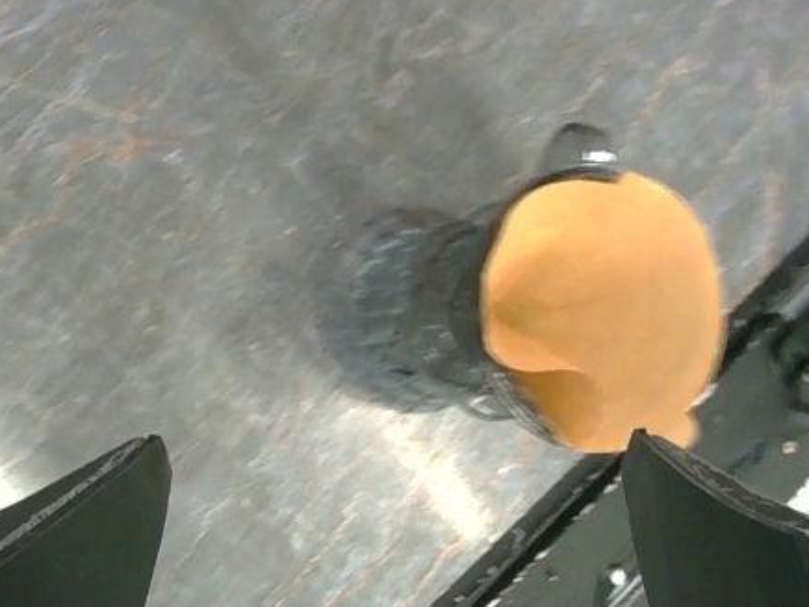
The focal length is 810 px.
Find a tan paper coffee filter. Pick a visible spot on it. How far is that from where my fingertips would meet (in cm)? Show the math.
Where the fingertips would meet: pixel (394, 449), depth: about 14.9 cm
Tan paper coffee filter: pixel (602, 301), depth: about 30.2 cm
Forward = object depth - fingertip depth = 30.2 - 14.9 = 15.3 cm
Right of the fingertips: about 7.6 cm
Down from the fingertips: about -3.6 cm
Distance = sqrt(forward^2 + right^2 + down^2) = sqrt(15.3^2 + 7.6^2 + (-3.6)^2) = 17.5 cm
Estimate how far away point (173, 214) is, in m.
0.400
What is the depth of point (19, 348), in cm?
37.5
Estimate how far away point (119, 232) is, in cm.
39.0
